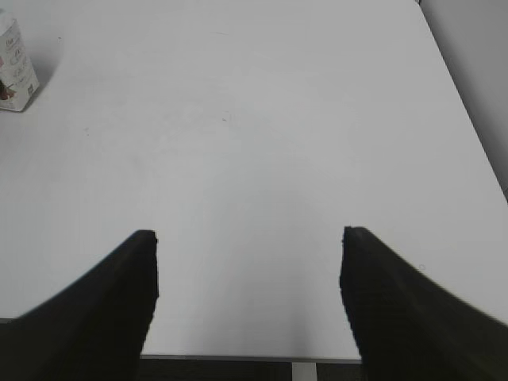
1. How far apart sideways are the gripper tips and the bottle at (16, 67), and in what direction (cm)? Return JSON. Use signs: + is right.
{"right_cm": -24.1}
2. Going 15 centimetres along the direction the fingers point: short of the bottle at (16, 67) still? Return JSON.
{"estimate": true}
